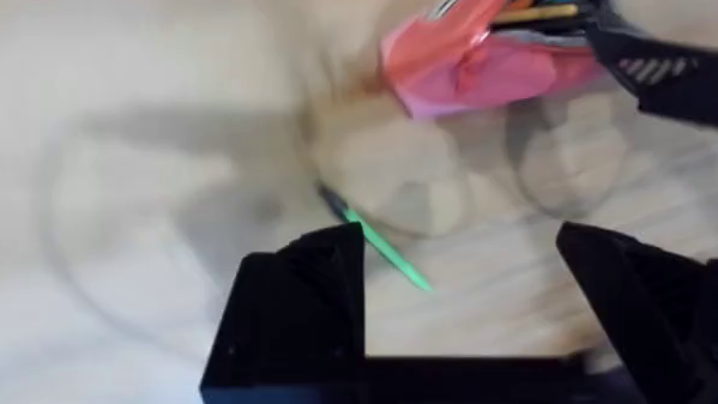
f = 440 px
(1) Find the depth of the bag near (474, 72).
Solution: 32.9 cm
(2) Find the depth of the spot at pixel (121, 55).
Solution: 32.0 cm
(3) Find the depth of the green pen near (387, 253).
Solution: 39.2 cm
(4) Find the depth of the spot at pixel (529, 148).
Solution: 43.5 cm
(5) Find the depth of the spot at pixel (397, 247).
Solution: 40.1 cm
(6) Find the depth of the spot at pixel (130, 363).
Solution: 33.8 cm
